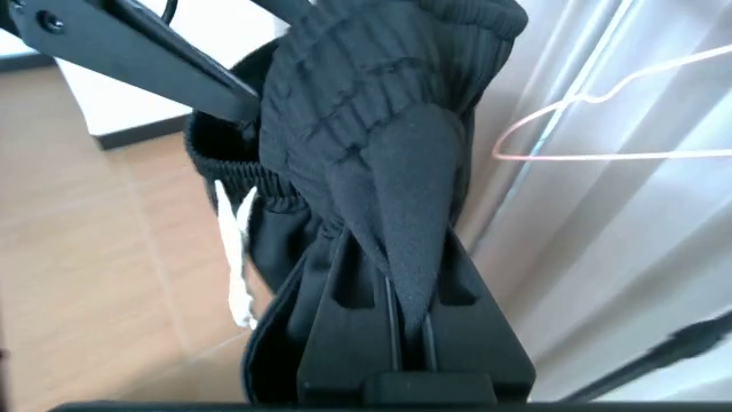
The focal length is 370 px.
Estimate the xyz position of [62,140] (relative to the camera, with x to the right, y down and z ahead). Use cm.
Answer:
(-130.0, -28.7, 155.6)

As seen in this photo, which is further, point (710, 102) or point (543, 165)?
point (543, 165)

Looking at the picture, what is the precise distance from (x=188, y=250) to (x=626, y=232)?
1310mm

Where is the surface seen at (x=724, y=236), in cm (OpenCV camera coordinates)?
(54.8, 4.5, 55.3)

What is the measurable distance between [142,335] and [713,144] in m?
1.39

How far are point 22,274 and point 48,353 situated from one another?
309 mm

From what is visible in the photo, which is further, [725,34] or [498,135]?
[498,135]

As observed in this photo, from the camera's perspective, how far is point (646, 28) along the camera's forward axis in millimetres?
519

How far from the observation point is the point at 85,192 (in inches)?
55.05

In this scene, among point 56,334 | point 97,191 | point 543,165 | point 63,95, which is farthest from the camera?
point 63,95

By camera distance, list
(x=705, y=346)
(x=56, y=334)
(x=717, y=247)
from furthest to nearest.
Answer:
1. (x=56, y=334)
2. (x=717, y=247)
3. (x=705, y=346)

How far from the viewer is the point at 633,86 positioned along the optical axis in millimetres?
563

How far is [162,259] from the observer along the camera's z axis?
128.7 cm

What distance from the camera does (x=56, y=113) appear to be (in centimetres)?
165.4

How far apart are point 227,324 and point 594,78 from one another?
1.17 meters

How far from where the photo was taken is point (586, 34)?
1.931ft

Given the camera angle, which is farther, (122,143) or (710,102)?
(122,143)

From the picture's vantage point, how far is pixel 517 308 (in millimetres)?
983

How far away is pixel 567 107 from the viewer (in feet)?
2.12

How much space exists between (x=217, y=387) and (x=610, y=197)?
3.635 ft

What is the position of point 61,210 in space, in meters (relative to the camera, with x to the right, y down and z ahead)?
(-1.113, 0.012, 1.329)

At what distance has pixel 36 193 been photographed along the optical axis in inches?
53.21

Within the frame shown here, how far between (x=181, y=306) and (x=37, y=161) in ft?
3.00
